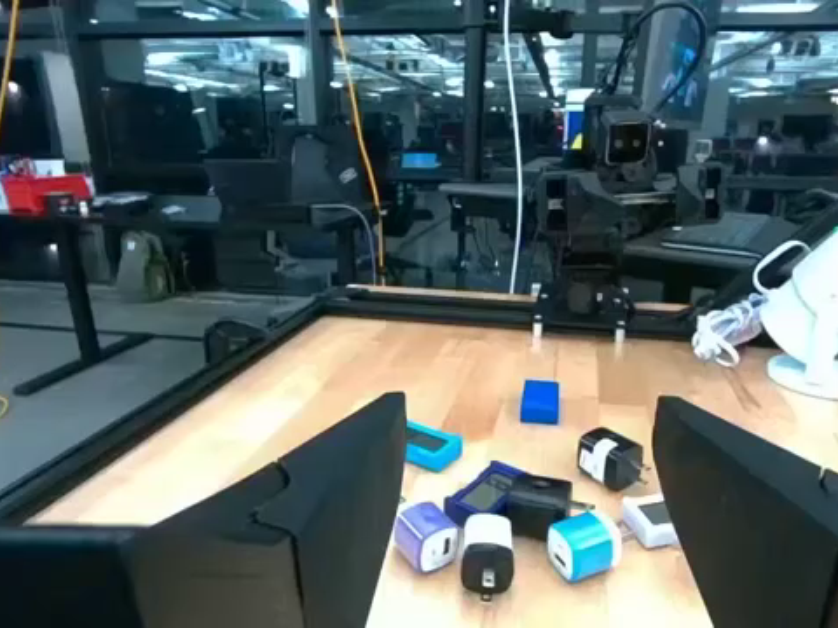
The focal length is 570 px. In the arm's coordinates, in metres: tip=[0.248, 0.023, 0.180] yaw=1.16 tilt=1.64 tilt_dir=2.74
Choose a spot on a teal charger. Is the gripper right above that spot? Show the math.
Teal charger: at (583, 538)
Spot straight below the gripper: below the picture
Error right in the picture ≈ 0.059 m
Error up in the picture ≈ 0.185 m
Picture right, in the arm's axes = (cos(yaw), sin(yaw)) = (cos(1.16), sin(1.16)) = (0.399, 0.917)
Picture up, in the arm's axes = (-sin(yaw), cos(yaw)) = (-0.917, 0.399)
Move = error right * picture right + error up * picture up = 0.059 * (0.399, 0.917) + 0.185 * (-0.917, 0.399) = (-0.146, 0.128) m
New position = tip + move = (0.248, 0.023) + (-0.146, 0.128) = (0.102, 0.151) m
Length of the move = sqrt((-0.146)^2 + 0.128^2) = 0.194 m
Lined up (within 0.02 m)? 0.194 >= 0.02, so no
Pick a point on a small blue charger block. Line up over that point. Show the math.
Small blue charger block: at (542, 391)
Spot straight below the gripper: below the picture
Error right in the picture ≈ 0.057 m
Error up in the picture ≈ 0.405 m
Picture right, in the arm's axes = (cos(yaw), sin(yaw)) = (cos(1.16), sin(1.16)) = (0.399, 0.917)
Picture up, in the arm's axes = (-sin(yaw), cos(yaw)) = (-0.917, 0.399)
Move = error right * picture right + error up * picture up = 0.057 * (0.399, 0.917) + 0.405 * (-0.917, 0.399) = (-0.349, 0.214) m
New position = tip + move = (0.248, 0.023) + (-0.349, 0.214) = (-0.101, 0.237) m
Length of the move = sqrt((-0.349)^2 + 0.214^2) = 0.409 m
Lined up before moving (within 0.02 m)? 0.409 >= 0.02, so no
